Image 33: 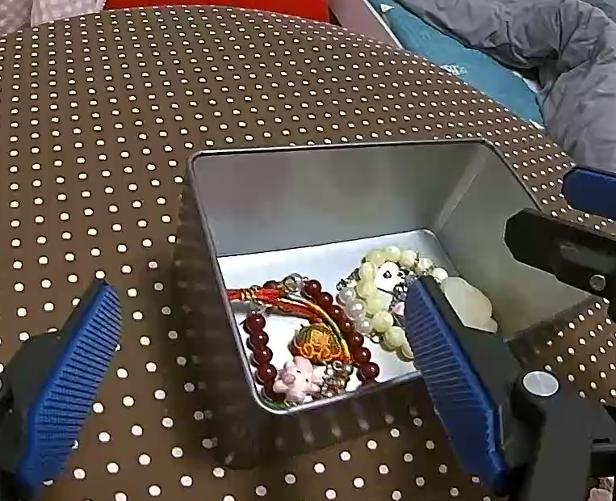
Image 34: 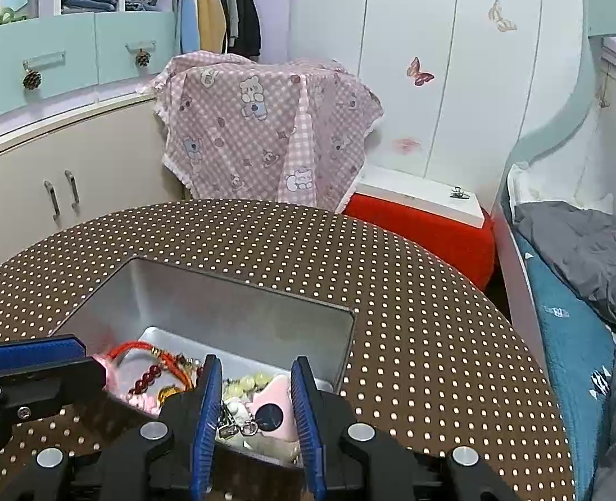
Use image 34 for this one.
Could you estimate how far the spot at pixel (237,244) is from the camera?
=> Roughly 347 mm.
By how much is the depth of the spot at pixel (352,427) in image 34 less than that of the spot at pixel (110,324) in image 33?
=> 31 mm.
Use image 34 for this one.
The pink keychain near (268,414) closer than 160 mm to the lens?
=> Yes.
